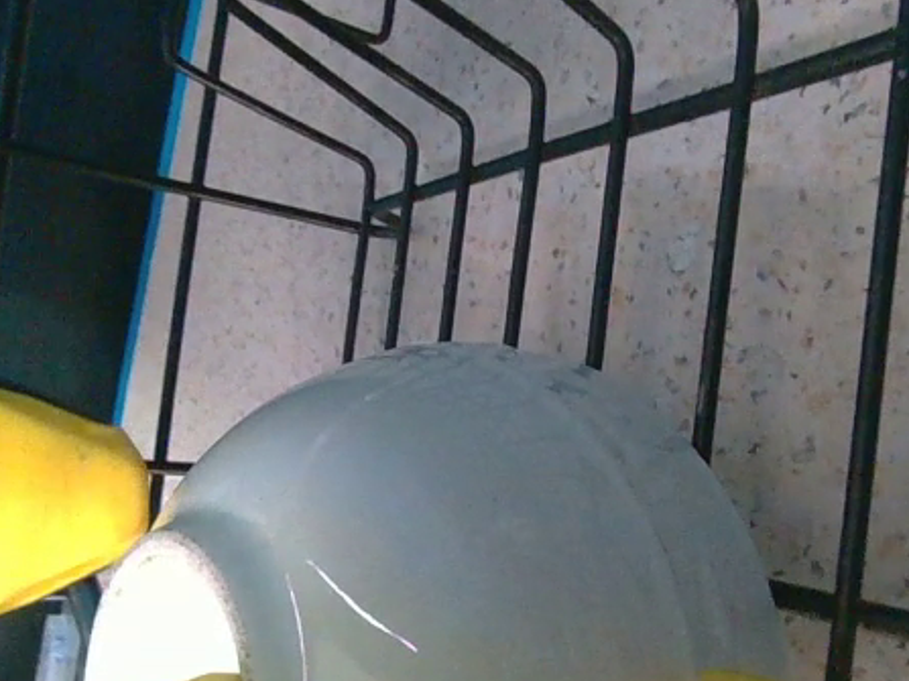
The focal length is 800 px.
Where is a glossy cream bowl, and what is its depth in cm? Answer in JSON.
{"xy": [468, 568], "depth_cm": 8.7}
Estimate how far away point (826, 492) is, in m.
0.133
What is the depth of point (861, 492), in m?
0.122
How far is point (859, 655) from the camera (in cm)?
12.5
